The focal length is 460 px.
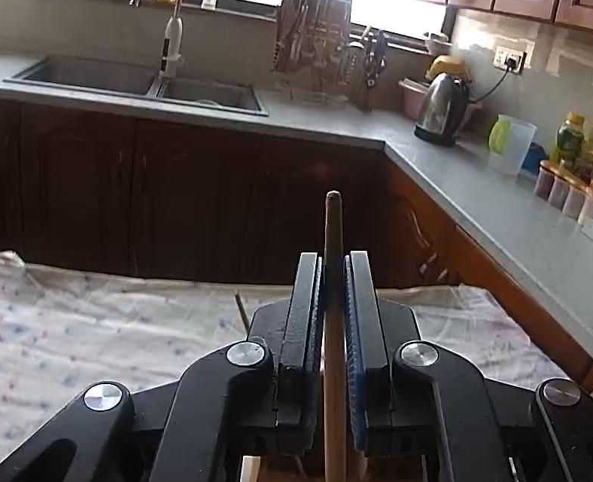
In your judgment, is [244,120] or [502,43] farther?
[502,43]

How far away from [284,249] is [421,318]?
2.690 ft

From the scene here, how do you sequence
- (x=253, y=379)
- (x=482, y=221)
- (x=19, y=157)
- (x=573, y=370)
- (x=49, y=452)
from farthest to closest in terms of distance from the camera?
(x=19, y=157) > (x=482, y=221) > (x=573, y=370) > (x=253, y=379) > (x=49, y=452)

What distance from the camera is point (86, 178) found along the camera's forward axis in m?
1.22

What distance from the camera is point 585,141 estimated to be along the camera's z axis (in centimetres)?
115.7

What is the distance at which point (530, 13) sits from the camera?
1.04 metres

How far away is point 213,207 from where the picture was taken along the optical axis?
1.33 metres

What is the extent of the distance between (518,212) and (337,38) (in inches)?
36.08

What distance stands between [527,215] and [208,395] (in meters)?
1.08

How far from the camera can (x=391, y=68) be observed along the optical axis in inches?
67.92

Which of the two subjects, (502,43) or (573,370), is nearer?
(573,370)

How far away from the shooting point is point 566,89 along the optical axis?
4.120 feet

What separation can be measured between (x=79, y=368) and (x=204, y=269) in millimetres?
987

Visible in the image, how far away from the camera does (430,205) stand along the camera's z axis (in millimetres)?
1080

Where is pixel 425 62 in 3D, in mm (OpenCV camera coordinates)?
(546, -741, 1805)

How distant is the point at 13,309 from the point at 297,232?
39.41 inches

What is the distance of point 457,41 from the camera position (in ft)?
6.13

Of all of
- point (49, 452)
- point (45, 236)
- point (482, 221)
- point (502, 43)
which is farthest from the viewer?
point (502, 43)

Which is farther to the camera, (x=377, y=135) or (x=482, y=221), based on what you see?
(x=377, y=135)

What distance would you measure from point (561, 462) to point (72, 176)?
1.35 meters

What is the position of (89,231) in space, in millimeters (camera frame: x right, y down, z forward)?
(-621, -7, 1303)

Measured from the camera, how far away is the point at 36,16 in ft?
4.73

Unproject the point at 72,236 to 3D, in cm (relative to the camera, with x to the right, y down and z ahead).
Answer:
(-67.6, 1.3, 129.8)
